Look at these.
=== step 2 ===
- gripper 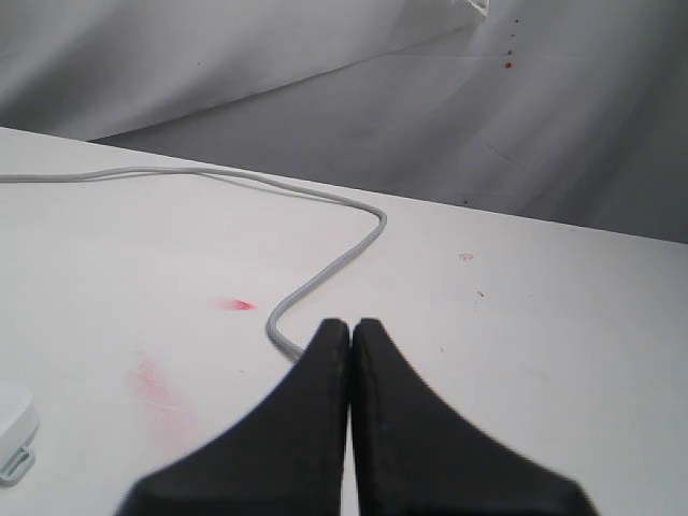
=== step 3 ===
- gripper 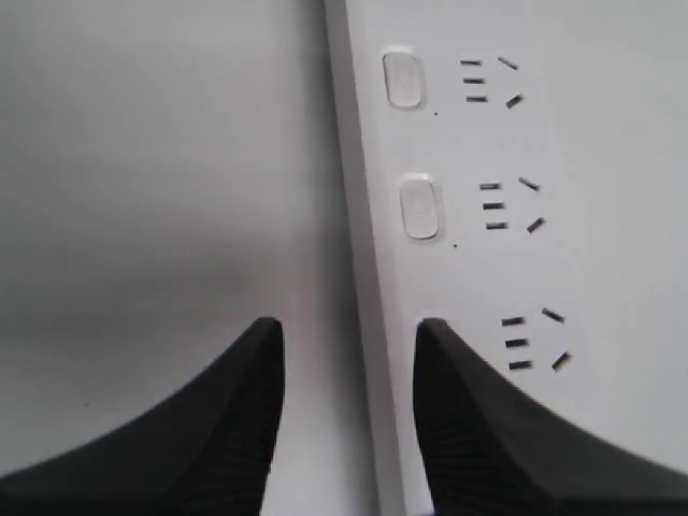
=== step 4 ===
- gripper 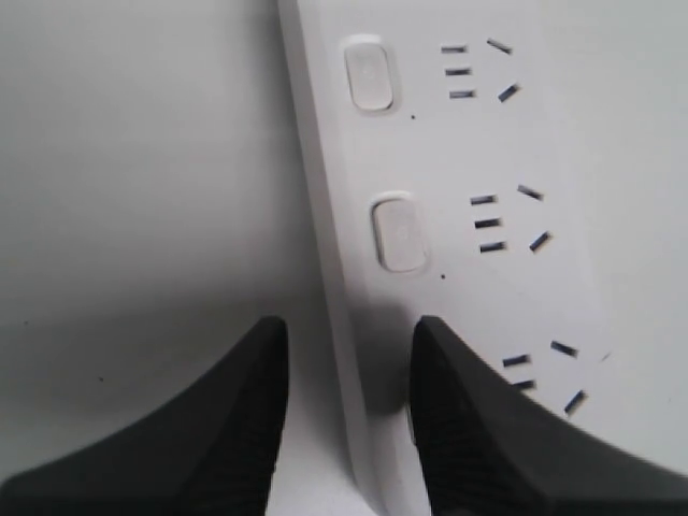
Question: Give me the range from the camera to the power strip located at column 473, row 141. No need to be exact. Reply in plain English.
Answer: From the lens, the power strip located at column 473, row 141 is about 0.14 m away.

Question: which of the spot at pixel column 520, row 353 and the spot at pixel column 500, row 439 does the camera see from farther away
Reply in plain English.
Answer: Of the spot at pixel column 520, row 353 and the spot at pixel column 500, row 439, the one with the larger depth is the spot at pixel column 520, row 353.

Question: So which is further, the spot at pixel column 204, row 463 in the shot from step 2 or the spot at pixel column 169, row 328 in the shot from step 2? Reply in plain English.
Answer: Of the pair the spot at pixel column 204, row 463 in the shot from step 2 and the spot at pixel column 169, row 328 in the shot from step 2, the one farther out is the spot at pixel column 169, row 328 in the shot from step 2.

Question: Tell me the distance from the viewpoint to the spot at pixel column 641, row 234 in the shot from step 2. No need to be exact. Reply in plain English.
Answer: Looking through the camera, the spot at pixel column 641, row 234 in the shot from step 2 is about 0.89 m away.

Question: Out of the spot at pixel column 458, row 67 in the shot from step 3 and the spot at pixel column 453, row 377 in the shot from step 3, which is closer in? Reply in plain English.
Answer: Of the spot at pixel column 458, row 67 in the shot from step 3 and the spot at pixel column 453, row 377 in the shot from step 3, nearest the camera position is the spot at pixel column 453, row 377 in the shot from step 3.

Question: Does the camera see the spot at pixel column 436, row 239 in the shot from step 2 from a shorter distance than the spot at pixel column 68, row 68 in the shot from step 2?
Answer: Yes

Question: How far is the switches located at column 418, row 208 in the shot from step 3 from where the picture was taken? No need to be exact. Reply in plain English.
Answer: The switches located at column 418, row 208 in the shot from step 3 has a depth from the camera of 0.16 m.

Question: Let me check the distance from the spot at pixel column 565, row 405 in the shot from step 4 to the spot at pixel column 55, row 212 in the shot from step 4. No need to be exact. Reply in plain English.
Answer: A straight line from the spot at pixel column 565, row 405 in the shot from step 4 to the spot at pixel column 55, row 212 in the shot from step 4 would be 0.14 m long.

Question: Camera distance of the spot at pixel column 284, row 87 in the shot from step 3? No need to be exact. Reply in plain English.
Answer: Relative to the camera, the spot at pixel column 284, row 87 in the shot from step 3 sits at a depth of 0.19 m.

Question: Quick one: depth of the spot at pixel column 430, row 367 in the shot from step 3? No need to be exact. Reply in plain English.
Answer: Along the camera's viewing axis, the spot at pixel column 430, row 367 in the shot from step 3 is 0.10 m out.

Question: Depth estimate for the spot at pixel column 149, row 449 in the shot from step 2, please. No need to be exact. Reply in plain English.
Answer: The camera's distance to the spot at pixel column 149, row 449 in the shot from step 2 comes out to 0.31 m.

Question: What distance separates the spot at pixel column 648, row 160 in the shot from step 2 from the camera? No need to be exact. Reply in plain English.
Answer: The spot at pixel column 648, row 160 in the shot from step 2 sits 0.83 m from the camera.

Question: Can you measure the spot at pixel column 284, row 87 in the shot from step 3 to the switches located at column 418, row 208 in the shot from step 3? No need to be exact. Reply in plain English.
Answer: From the spot at pixel column 284, row 87 in the shot from step 3 to the switches located at column 418, row 208 in the shot from step 3 it is 0.07 m.

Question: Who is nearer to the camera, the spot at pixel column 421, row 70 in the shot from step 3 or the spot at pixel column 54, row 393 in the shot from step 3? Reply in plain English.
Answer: The nearer to the camera, of the spot at pixel column 421, row 70 in the shot from step 3 and the spot at pixel column 54, row 393 in the shot from step 3, is the spot at pixel column 54, row 393 in the shot from step 3.

